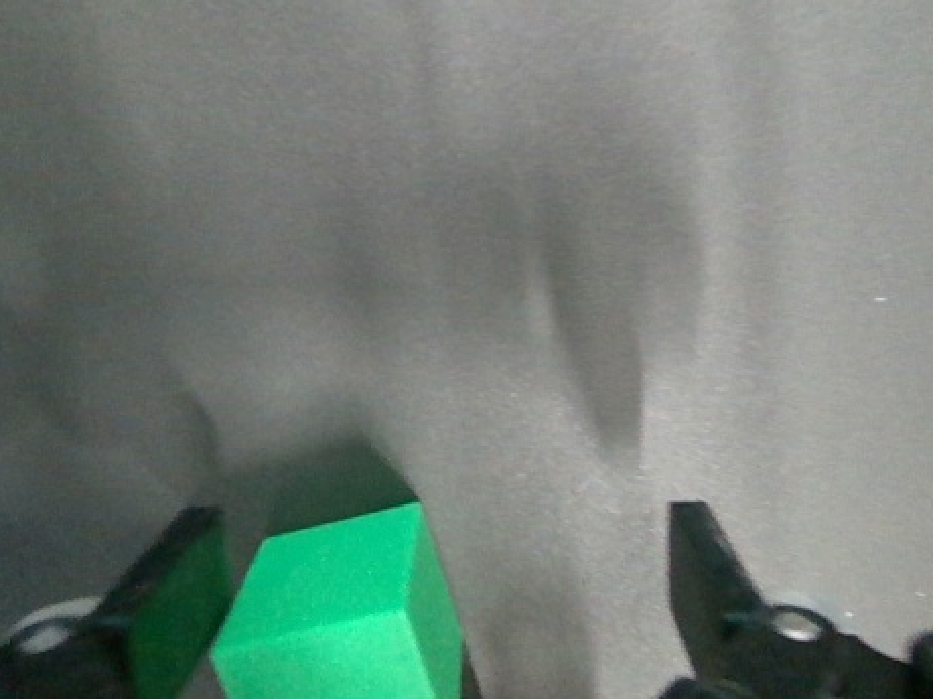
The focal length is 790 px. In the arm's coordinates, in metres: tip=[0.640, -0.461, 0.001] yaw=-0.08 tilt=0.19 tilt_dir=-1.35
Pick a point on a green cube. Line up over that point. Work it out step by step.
Green cube: at (341, 629)
Spot straight below the gripper: (449, 558)
Offset right in the image: about -0.017 m
Offset up in the image: about 0.014 m (measured parallel to the ground, though from here the point appears below the landing spot)
Image right, in the arm's axes = (cos(yaw), sin(yaw)) = (cos(-0.08), sin(-0.08)) = (0.997, -0.080)
Image up, in the arm's axes = (-sin(yaw), cos(yaw)) = (0.080, 0.997)
Move = offset right * image right + offset up * image up = -0.017 * (0.997, -0.080) + 0.014 * (0.080, 0.997) = (-0.016, 0.015) m
Goal = tip + move = (0.640, -0.461) + (-0.016, 0.015) = (0.624, -0.446) m
Distance to move = sqrt((-0.016)^2 + 0.015^2) = 0.022 m
Lined up to begin with (within 0.02 m)? 0.022 >= 0.02, so no
